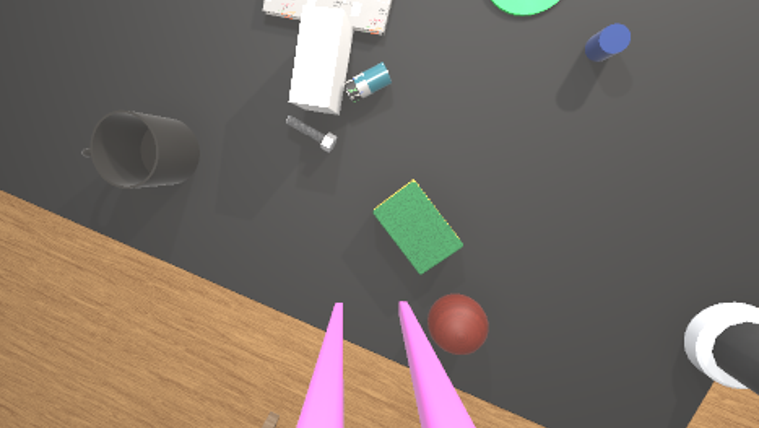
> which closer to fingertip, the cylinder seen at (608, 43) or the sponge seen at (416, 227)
The sponge
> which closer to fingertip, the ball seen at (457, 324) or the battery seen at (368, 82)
The ball
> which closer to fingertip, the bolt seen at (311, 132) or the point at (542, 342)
The bolt seen at (311, 132)
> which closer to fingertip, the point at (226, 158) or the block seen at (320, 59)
The block seen at (320, 59)
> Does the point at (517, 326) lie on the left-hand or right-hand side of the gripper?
Right
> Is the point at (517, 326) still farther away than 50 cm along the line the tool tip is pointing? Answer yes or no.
No
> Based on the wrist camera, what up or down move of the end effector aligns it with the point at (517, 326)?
Down: 21.4 cm
